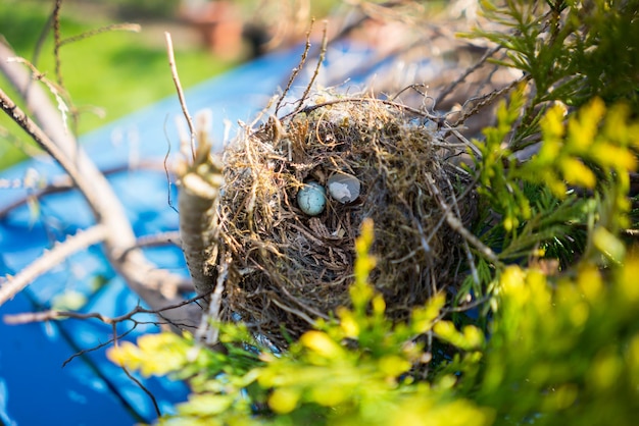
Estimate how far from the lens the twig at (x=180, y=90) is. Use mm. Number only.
447
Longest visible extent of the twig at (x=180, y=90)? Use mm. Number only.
88
